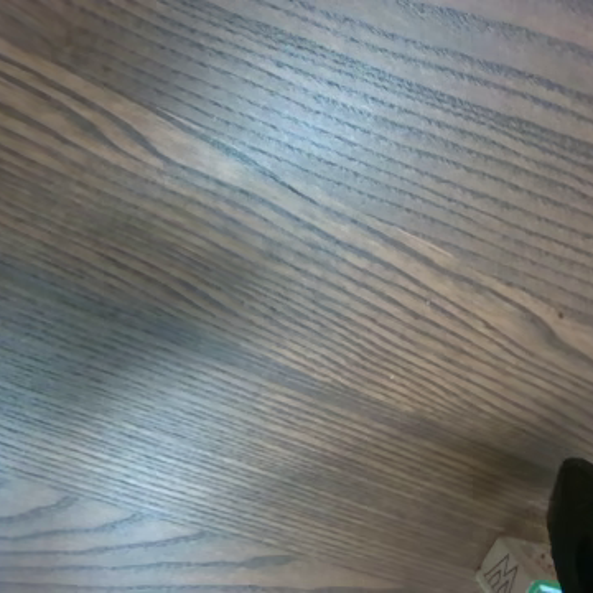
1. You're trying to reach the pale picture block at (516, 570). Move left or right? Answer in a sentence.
Relative to the end effector, the pale picture block at (516, 570) falls on the right.
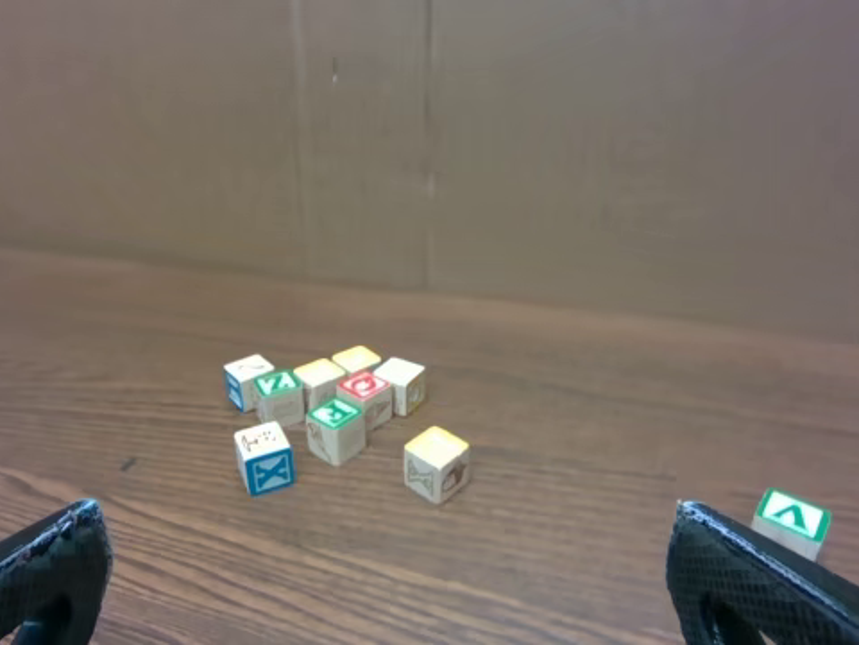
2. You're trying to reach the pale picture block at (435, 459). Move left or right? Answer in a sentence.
Relative to the end effector, the pale picture block at (435, 459) falls on the right.
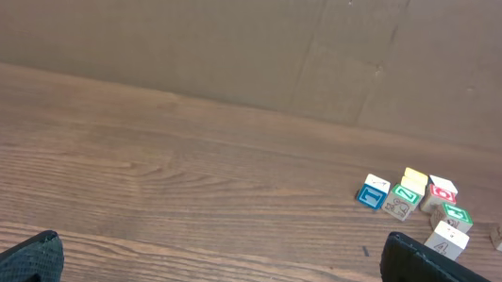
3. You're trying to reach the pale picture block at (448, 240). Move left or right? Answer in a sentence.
Relative to the end effector, the pale picture block at (448, 240) falls on the right.
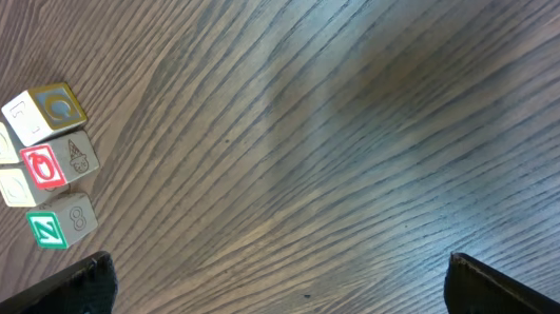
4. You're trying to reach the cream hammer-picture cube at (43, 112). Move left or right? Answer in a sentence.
Relative to the end effector, the cream hammer-picture cube at (43, 112) falls on the left.
